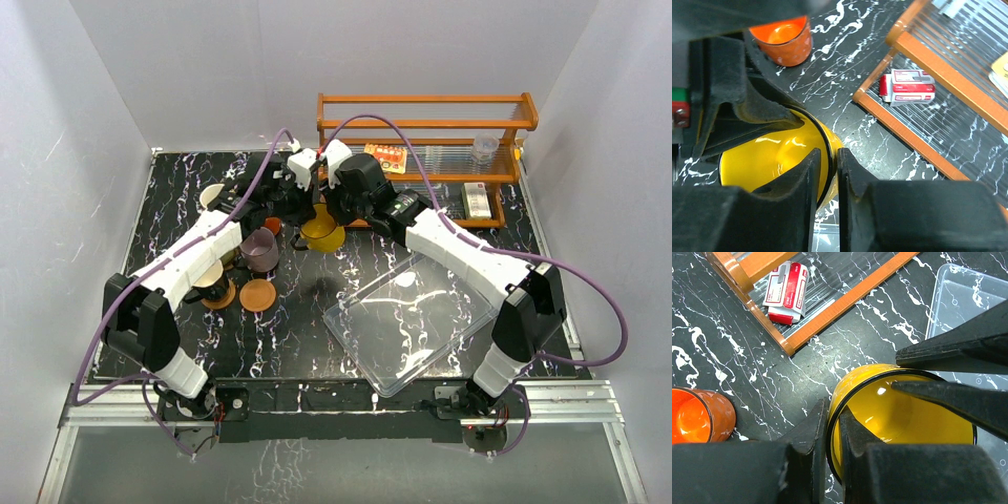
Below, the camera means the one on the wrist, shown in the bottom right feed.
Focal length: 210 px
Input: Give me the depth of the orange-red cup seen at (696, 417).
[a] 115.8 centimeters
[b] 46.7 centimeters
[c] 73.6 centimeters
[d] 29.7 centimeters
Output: d
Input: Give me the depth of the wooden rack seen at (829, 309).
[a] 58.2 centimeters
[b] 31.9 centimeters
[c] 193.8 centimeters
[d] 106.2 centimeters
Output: b
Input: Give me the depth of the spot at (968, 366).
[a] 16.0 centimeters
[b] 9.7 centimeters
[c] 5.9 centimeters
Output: b
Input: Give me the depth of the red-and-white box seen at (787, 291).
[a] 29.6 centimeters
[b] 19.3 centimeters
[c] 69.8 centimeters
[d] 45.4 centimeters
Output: a
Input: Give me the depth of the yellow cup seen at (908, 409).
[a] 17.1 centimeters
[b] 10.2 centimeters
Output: a
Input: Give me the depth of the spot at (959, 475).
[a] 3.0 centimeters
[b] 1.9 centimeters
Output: a
